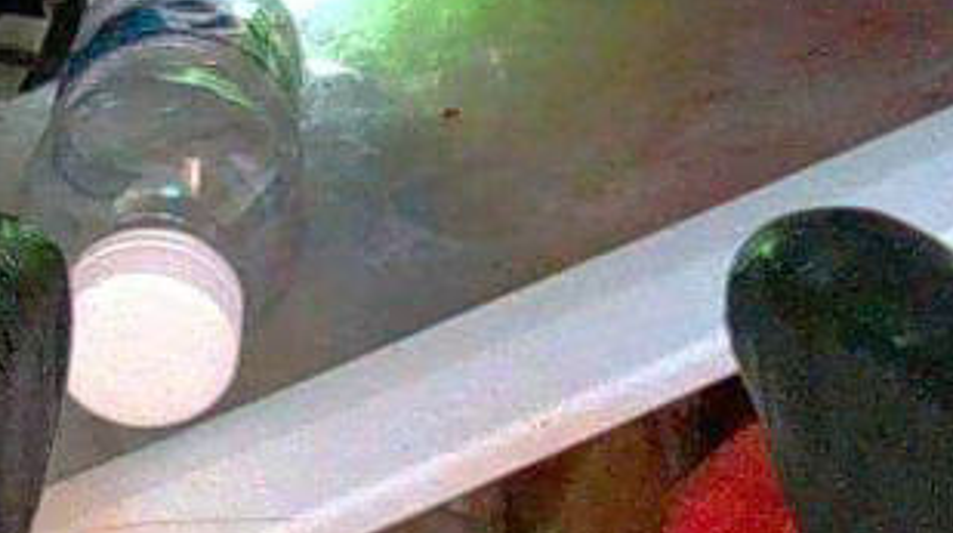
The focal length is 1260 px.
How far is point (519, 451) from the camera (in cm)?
20.0
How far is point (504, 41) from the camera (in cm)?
33.3
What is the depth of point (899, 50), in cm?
27.4
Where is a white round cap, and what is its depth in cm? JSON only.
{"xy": [161, 306], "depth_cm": 19.4}
